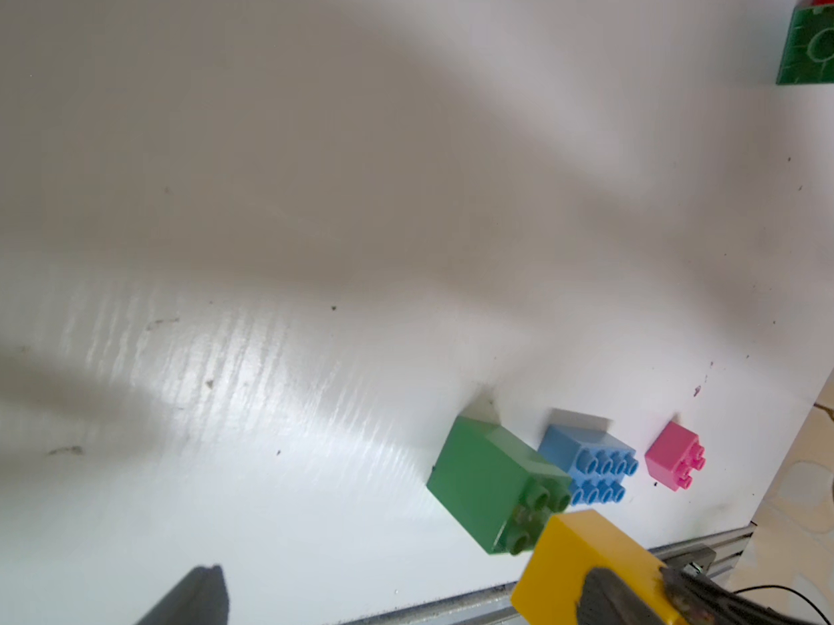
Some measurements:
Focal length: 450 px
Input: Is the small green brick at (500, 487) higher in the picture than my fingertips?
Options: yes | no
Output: yes
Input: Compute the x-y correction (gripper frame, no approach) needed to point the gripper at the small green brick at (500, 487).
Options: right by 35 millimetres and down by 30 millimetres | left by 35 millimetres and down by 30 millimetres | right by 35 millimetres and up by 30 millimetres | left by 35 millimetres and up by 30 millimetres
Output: right by 35 millimetres and down by 30 millimetres
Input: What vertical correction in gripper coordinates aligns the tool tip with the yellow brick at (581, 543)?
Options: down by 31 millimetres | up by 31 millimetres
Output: down by 31 millimetres
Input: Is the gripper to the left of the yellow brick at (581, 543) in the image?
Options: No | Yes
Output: Yes
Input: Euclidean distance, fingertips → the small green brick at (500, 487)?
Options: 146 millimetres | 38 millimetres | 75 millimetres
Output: 75 millimetres
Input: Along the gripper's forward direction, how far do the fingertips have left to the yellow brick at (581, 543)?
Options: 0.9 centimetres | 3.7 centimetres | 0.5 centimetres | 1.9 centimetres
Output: 3.7 centimetres
